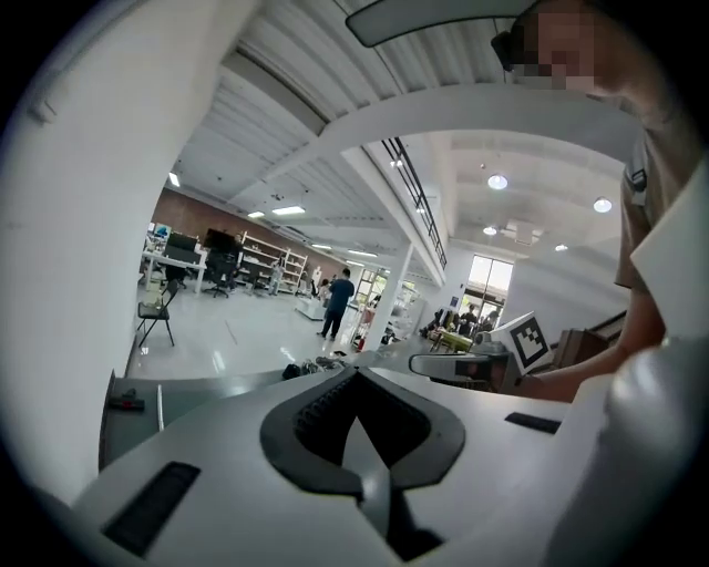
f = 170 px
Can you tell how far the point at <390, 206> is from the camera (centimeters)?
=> approximately 240.2 cm
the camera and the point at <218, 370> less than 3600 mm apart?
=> yep
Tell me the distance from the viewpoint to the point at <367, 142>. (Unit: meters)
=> approximately 1.197 m
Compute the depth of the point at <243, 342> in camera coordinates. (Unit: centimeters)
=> approximately 240.6 cm
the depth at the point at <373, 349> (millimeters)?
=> approximately 3388 mm
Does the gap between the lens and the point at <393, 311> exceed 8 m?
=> nope
